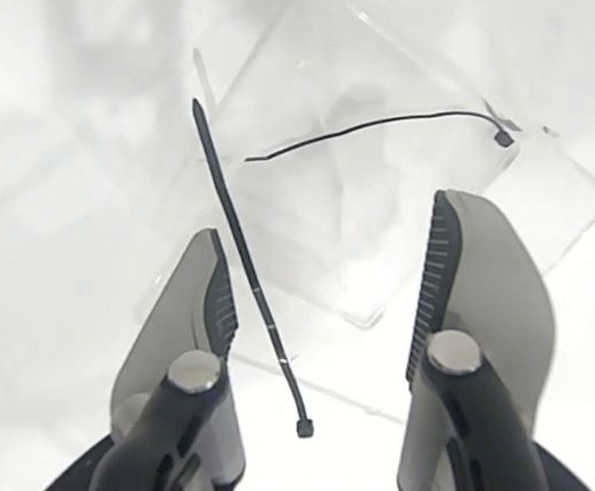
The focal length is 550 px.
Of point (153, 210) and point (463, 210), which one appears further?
point (153, 210)

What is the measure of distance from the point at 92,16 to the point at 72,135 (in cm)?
3.2

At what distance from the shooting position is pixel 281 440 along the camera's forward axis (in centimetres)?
22.8

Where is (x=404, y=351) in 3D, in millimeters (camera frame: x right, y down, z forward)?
(46, 41, 215)

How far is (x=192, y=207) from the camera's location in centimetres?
16.8

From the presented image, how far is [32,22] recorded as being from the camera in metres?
0.134

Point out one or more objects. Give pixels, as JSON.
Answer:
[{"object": "thin curved zip tie", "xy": [385, 123]}, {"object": "clear plastic plate", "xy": [556, 186]}, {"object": "straight black zip tie", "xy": [234, 226]}]

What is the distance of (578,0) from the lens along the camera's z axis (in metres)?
0.156

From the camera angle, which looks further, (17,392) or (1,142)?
(17,392)

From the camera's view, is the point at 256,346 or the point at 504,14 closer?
the point at 504,14

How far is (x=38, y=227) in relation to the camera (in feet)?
0.530

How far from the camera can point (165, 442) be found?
0.250ft

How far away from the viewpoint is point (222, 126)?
0.157m

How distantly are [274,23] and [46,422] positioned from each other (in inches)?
6.31

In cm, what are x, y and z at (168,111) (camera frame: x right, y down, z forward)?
(-3.3, -3.8, 15.2)

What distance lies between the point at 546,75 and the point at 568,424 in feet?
0.574

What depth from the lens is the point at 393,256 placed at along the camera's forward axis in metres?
0.191

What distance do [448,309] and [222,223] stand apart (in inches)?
3.71
